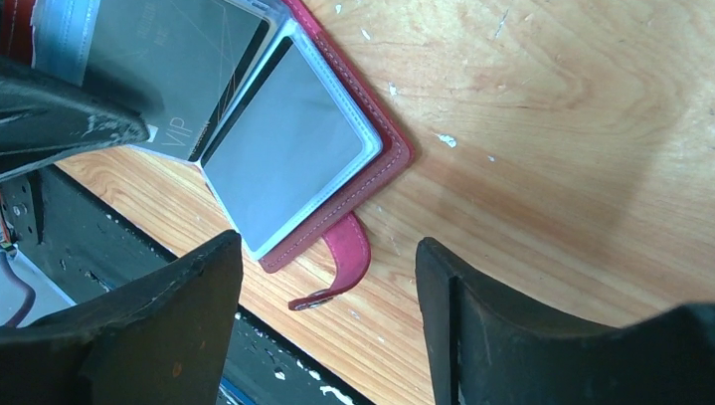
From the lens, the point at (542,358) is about 5 cm away.
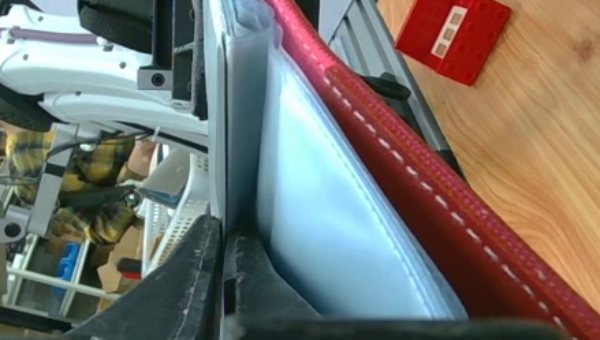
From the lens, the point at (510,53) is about 43 cm away.
